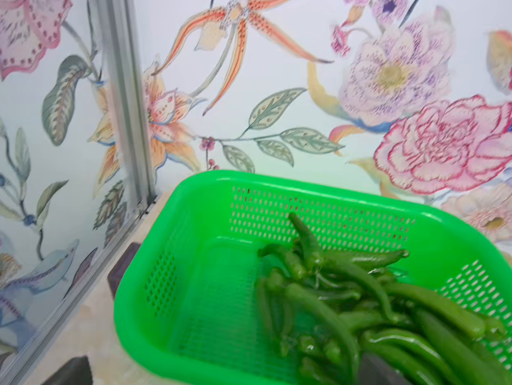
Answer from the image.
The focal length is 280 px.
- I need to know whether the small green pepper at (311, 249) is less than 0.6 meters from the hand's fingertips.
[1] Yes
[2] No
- 1
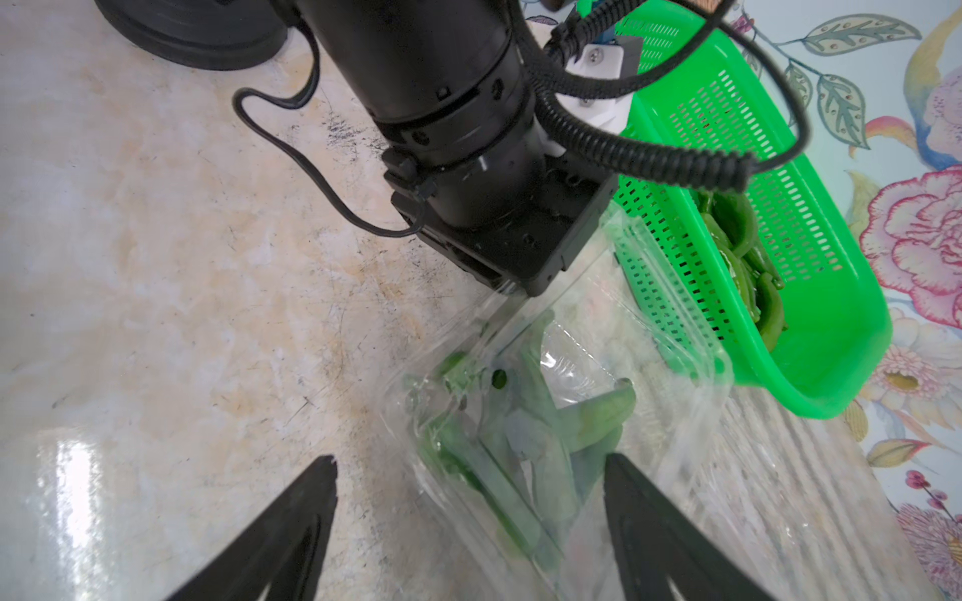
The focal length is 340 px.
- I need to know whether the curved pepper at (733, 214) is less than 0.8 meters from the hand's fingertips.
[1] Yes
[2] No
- 1
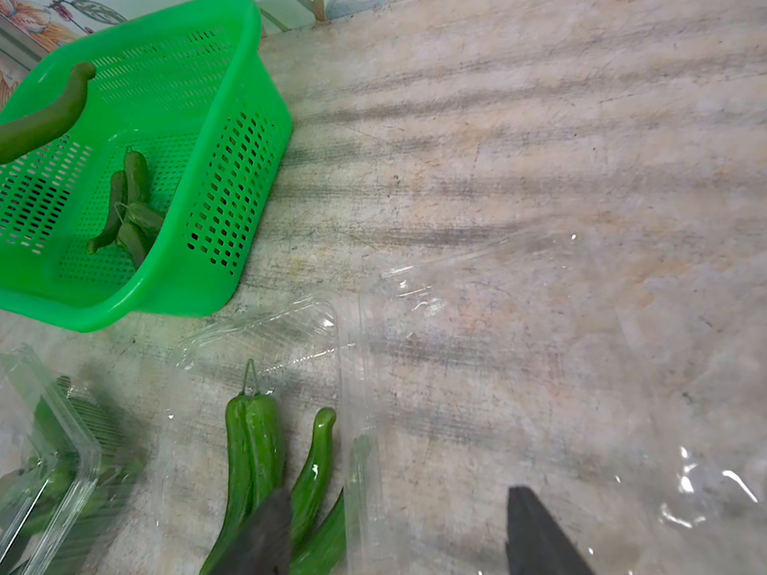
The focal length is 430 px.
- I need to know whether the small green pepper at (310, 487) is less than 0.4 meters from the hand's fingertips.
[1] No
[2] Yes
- 2
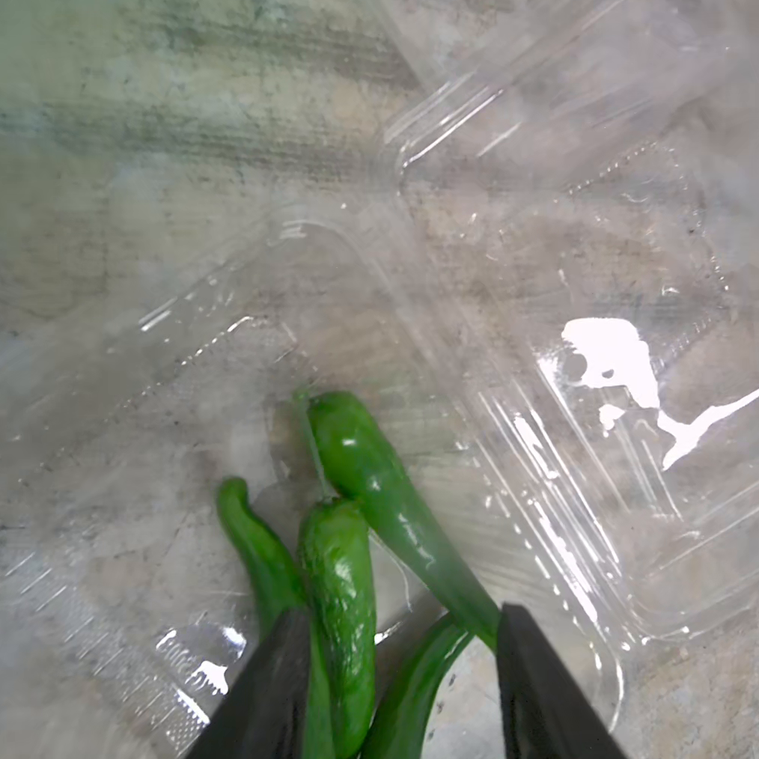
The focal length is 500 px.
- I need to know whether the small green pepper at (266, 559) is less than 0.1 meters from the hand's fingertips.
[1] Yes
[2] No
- 1
